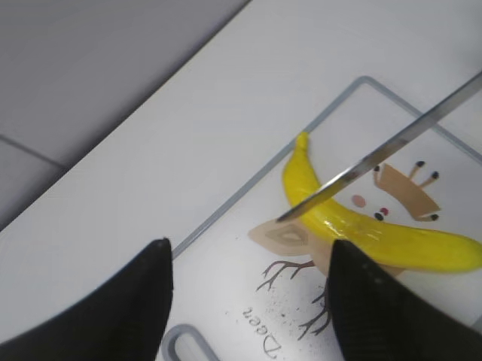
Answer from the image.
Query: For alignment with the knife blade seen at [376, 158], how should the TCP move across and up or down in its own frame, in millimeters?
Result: right: 126; down: 43
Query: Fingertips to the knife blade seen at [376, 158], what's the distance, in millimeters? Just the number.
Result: 274
